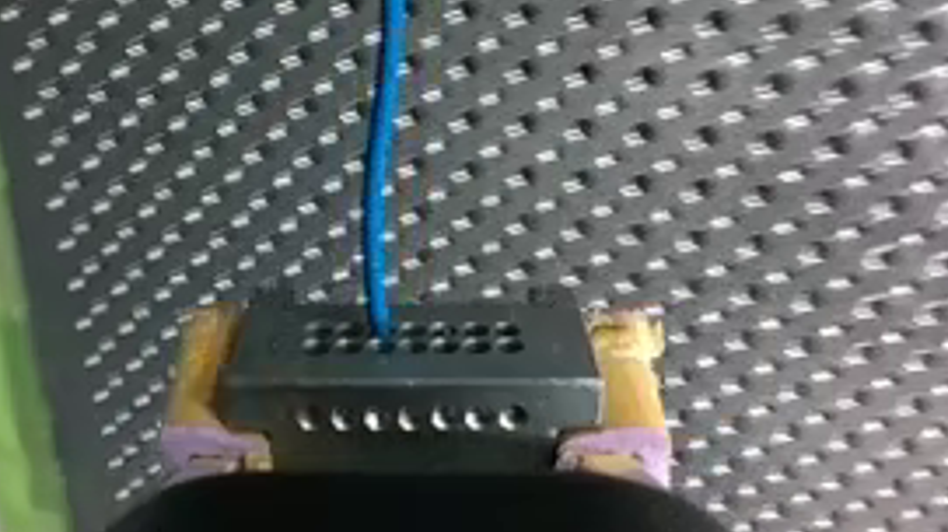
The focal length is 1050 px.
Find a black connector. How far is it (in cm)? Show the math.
Location: (411, 390)
Edges: (218, 381), (599, 381)
Apparent span = 599 − 218 = 381 px
Actual span ≈ 4.1 cm
Depth = focal length × actual span ÷ apparent span = 1050 × 4.1 ÷ 381 = 11.3 cm
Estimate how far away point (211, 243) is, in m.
0.421
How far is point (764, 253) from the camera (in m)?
0.366
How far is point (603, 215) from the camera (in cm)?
37.4
